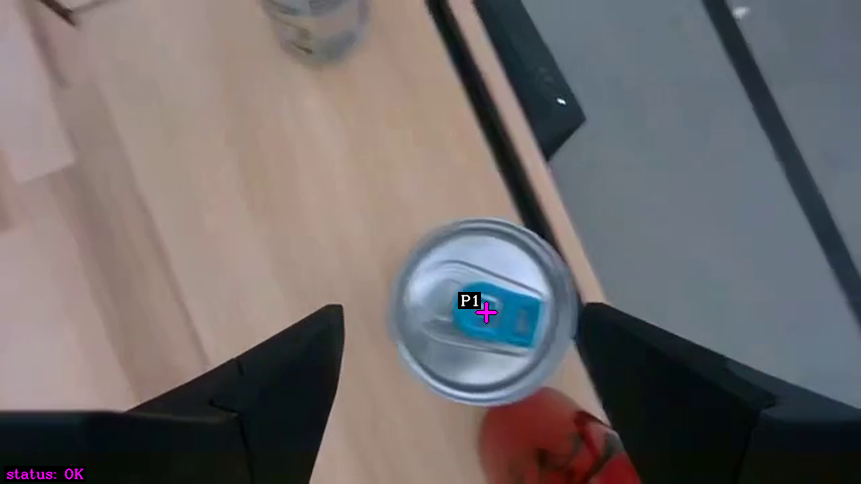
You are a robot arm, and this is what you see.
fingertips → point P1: 15 mm.
